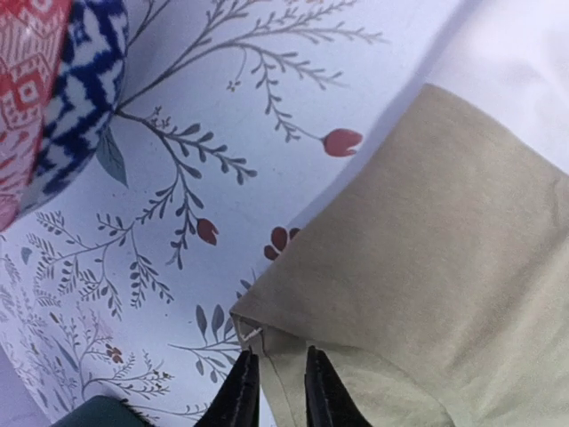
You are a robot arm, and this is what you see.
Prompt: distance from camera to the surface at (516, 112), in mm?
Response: Estimated at 71 mm.

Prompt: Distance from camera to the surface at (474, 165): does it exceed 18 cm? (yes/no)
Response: no

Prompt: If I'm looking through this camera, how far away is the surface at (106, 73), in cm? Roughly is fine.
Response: Around 7 cm.

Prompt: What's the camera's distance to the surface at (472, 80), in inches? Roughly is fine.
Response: 3 in.

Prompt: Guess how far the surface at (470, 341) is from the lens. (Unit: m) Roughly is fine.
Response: Roughly 0.09 m from the viewpoint.

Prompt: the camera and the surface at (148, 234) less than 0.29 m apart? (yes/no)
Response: yes

